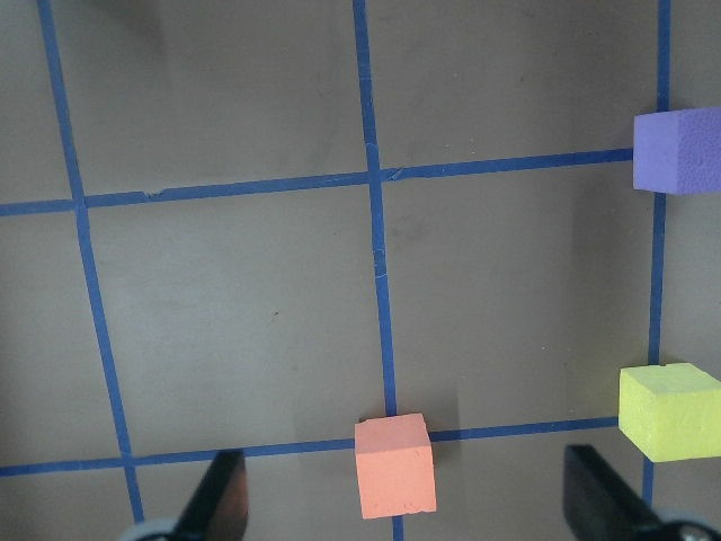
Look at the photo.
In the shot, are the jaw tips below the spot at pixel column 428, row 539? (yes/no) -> No.
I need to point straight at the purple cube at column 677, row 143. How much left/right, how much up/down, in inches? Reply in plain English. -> Move 8.3 inches to the right and 4.9 inches up.
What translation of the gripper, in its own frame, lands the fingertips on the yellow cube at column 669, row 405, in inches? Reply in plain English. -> The hand-frame displacement from the fingertips to the yellow cube at column 669, row 405 is 9.0 inches to the right, 3.0 inches down and 9.7 inches forward.
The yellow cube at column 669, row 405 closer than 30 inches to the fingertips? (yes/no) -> Yes
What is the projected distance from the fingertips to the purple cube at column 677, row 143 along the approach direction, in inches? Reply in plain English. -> Approximately 8.9 inches.
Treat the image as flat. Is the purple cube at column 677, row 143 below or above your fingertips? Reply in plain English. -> In the image, the purple cube at column 677, row 143 is above the fingertips.
